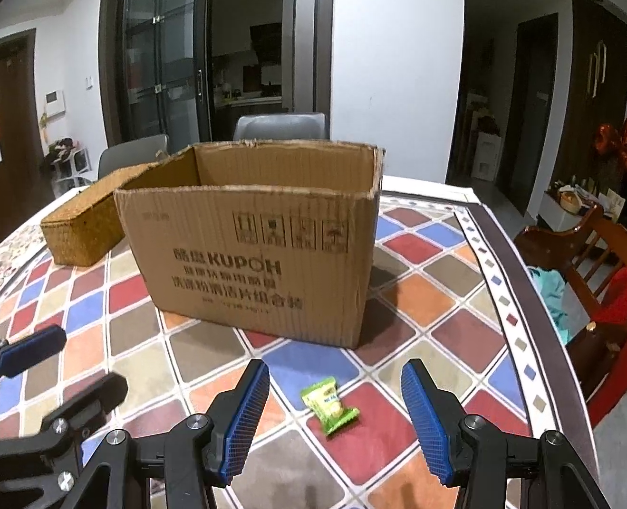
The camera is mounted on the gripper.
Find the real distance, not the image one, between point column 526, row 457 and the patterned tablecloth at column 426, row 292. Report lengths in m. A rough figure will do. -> 0.28 m
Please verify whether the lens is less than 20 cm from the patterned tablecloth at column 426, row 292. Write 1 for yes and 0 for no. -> 0
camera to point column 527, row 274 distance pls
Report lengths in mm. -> 343 mm or so.
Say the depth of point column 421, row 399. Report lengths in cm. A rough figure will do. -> About 9 cm.
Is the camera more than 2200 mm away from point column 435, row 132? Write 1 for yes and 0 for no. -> 0
